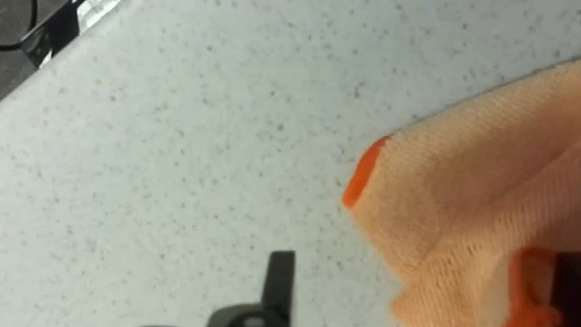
Question: Please report the distance between the lens and the spot at pixel [312, 180]. (Unit: cm) Number only.
Answer: 22.7

Question: How far back from the lens is the spot at pixel [326, 1], in cm? Number only.
Answer: 20.0

Question: The spot at pixel [473, 71] from the spot at pixel [123, 151], distance, in cm? Number only.
Answer: 13.8

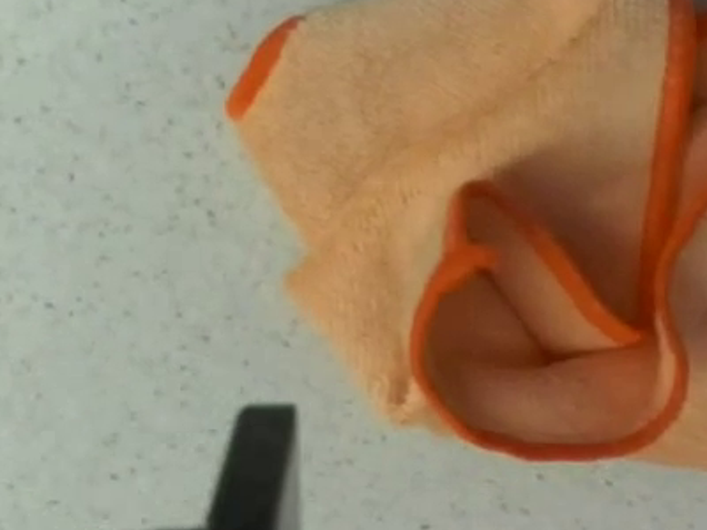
Question: Please report the distance between the lens and the spot at pixel [637, 22]. (Unit: cm) Number only.
Answer: 28.8

Question: How far back from the lens is the spot at pixel [184, 504], in cm? Number only.
Answer: 39.2

Question: The spot at pixel [423, 527] from the spot at pixel [299, 143], distance, in cm? Number only.
Answer: 13.5

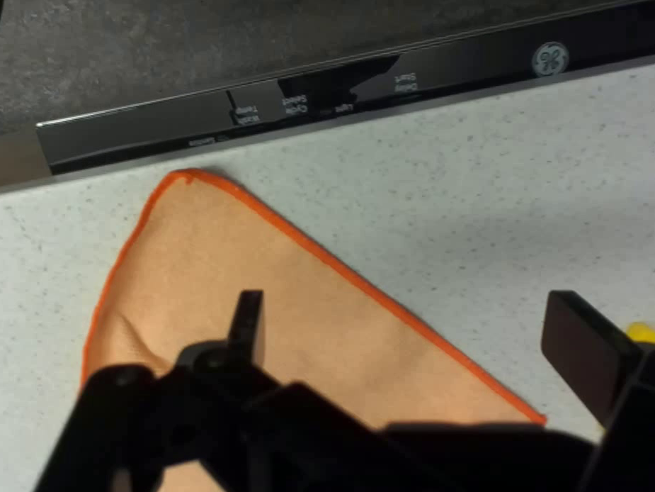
Question: Please report the distance between the lens and the spot at pixel [239, 54]. (Unit: cm) Number only.
Answer: 110.6

Question: How far back from the lens is the spot at pixel [46, 239], in cm? Number only.
Answer: 27.6

Question: The spot at pixel [239, 54] from the spot at pixel [20, 278], distance, in cm? Number only.
Answer: 92.7

